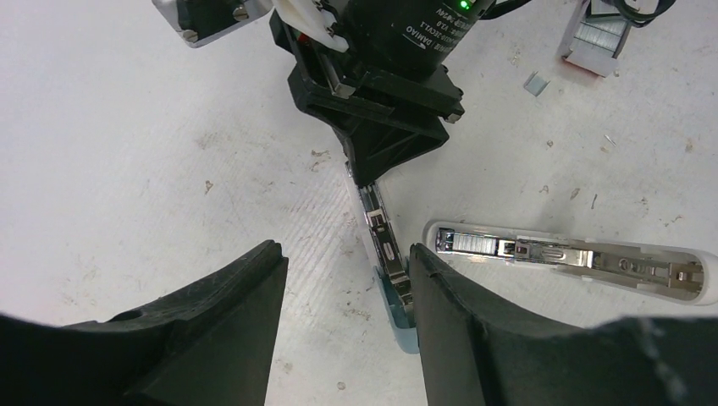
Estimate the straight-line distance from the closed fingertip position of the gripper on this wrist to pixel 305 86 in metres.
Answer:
0.075

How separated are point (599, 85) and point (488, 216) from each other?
13.9cm

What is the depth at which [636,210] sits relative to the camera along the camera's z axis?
29.1 cm

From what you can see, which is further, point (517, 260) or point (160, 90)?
point (160, 90)

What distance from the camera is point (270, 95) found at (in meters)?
0.306

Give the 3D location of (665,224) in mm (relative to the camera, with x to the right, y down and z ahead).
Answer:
(247, 14, 290)

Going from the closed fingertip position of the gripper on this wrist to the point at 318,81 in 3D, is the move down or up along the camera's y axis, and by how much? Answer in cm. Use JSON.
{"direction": "up", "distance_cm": 7.3}

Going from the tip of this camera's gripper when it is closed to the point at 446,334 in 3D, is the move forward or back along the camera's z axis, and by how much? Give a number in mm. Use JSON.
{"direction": "back", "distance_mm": 66}

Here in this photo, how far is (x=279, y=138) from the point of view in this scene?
1.002 ft

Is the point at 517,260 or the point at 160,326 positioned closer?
the point at 160,326

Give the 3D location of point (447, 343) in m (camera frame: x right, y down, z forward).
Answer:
(0.021, 0.031, 0.084)

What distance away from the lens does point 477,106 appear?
0.978 ft

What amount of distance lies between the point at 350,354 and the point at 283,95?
0.222 metres

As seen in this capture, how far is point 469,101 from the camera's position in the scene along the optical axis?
299mm

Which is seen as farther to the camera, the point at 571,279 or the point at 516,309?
the point at 571,279

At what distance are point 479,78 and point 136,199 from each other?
305 mm

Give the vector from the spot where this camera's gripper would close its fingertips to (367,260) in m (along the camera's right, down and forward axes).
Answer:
(0.013, 0.027, 0.151)

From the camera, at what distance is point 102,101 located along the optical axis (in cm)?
31.3

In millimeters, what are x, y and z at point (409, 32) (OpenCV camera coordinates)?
(24, -79, 165)

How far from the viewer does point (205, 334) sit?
7.3 centimetres

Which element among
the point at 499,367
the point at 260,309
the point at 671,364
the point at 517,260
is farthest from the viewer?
the point at 517,260

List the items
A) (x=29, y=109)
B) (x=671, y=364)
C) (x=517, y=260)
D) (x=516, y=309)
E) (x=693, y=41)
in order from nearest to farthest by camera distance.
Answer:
(x=671, y=364) → (x=516, y=309) → (x=517, y=260) → (x=693, y=41) → (x=29, y=109)

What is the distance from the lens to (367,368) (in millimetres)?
299

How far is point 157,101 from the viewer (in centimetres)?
31.1

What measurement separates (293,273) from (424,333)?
20.6cm

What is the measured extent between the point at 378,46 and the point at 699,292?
196 millimetres

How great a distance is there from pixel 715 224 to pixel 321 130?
32.4 centimetres
